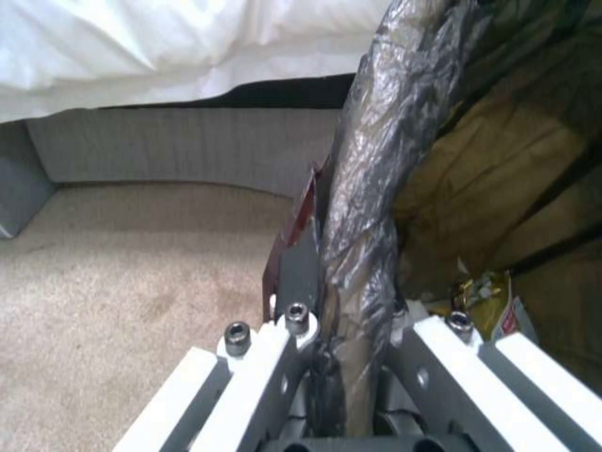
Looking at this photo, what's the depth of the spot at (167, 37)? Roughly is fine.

37 centimeters

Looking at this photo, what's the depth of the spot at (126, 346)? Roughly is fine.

46 centimeters

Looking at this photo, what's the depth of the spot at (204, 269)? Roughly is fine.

55 centimeters

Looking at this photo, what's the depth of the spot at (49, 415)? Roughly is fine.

40 centimeters

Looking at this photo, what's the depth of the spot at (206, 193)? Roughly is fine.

67 centimeters

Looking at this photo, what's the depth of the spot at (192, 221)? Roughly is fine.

62 centimeters

